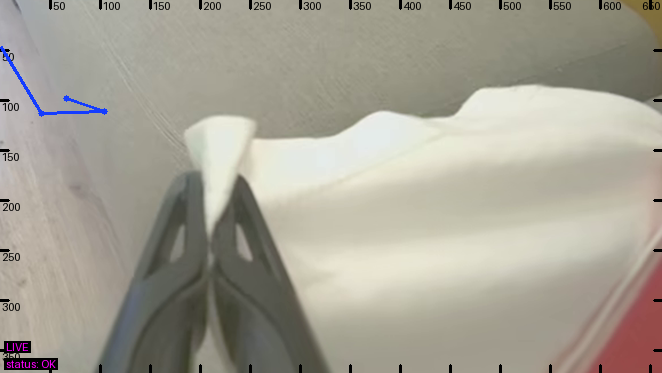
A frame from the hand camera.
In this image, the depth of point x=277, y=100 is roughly 18 inches.
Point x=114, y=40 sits 21 inches from the camera.
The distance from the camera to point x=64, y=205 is 32 inches.
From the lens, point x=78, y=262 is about 29 inches away.
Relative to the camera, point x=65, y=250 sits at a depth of 30 inches.
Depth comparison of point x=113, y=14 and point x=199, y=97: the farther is point x=113, y=14.
